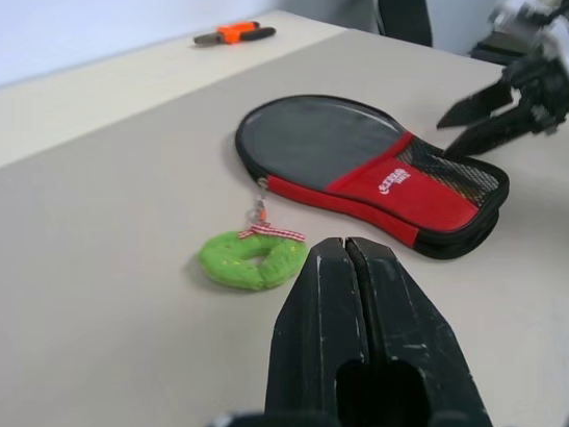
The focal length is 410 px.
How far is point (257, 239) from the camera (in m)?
0.30
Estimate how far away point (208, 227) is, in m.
0.33
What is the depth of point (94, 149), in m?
0.42
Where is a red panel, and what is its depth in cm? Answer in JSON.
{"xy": [394, 182], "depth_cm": 35.3}
